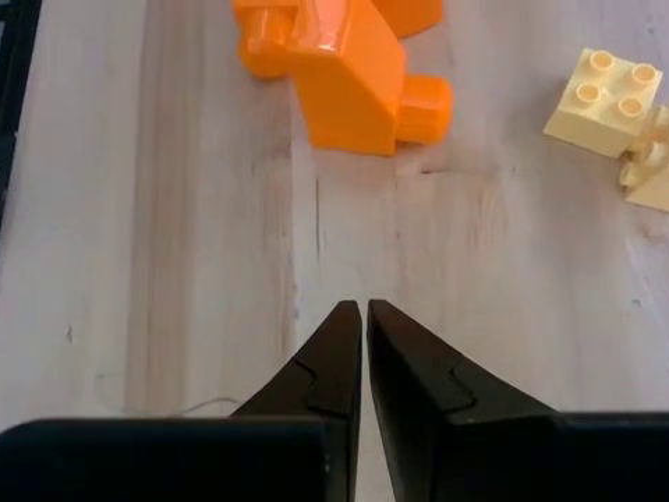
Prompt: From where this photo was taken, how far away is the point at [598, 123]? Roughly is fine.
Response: about 18 cm

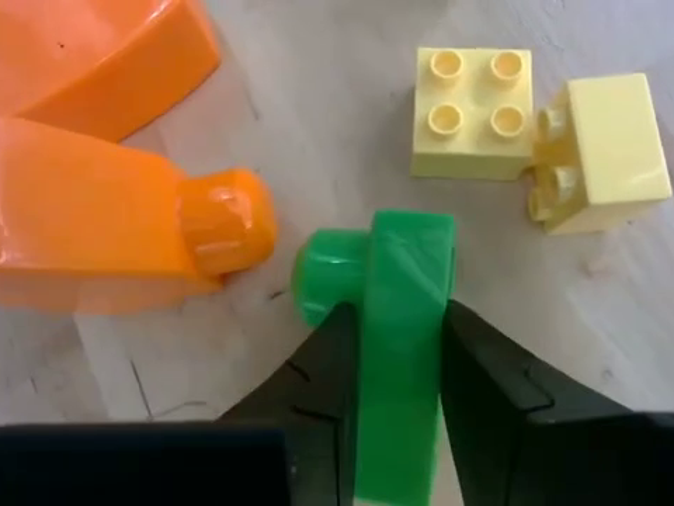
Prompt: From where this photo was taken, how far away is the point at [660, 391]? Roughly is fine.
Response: about 12 cm

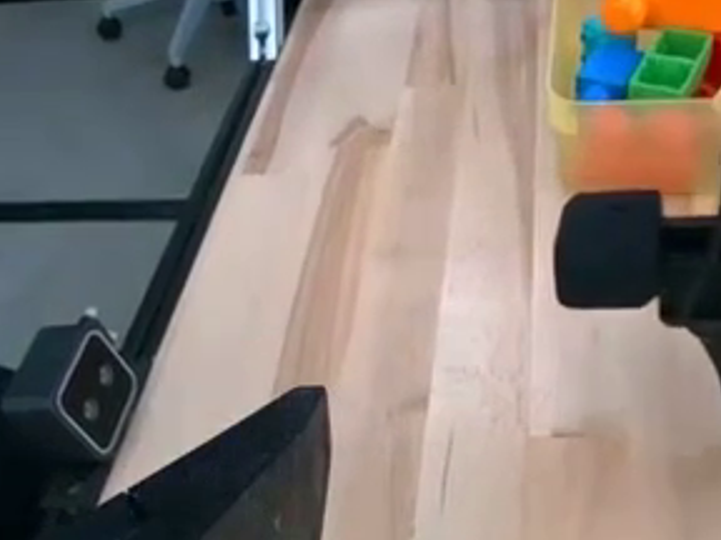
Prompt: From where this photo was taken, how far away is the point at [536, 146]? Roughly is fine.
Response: about 48 cm

